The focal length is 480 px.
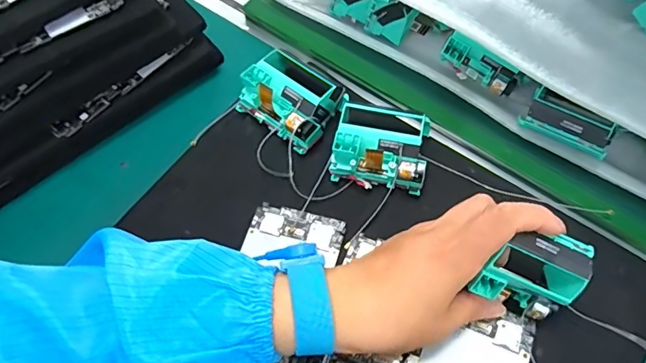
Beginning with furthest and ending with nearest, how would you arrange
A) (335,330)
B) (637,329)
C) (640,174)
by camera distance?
(640,174)
(637,329)
(335,330)

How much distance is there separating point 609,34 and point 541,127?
0.085m

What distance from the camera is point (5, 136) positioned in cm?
37.5

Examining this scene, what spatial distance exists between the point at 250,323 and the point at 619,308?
10.13 inches

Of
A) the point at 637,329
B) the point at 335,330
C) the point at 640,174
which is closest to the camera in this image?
the point at 335,330

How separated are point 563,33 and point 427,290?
223 mm

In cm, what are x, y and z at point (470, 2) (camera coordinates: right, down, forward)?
(11.4, -13.8, 35.1)

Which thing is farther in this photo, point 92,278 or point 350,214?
point 350,214

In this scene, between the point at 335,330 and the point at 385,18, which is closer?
the point at 335,330

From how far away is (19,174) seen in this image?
1.327ft

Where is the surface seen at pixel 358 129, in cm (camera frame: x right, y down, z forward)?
(2.6, -3.7, 34.2)

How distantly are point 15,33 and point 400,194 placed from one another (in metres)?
0.287

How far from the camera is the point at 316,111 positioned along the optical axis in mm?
366

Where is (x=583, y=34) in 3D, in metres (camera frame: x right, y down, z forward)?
(0.196, -0.111, 0.334)

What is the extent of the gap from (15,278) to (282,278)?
0.433ft

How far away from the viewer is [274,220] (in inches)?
14.08

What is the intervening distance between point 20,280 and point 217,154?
15.8 centimetres

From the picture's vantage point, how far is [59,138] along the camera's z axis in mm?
405

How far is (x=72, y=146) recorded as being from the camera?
0.415m

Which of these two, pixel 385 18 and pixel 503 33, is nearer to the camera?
pixel 503 33

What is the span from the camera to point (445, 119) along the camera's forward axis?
41.2cm

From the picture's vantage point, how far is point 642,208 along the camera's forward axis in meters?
0.352

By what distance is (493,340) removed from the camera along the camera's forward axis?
312 millimetres
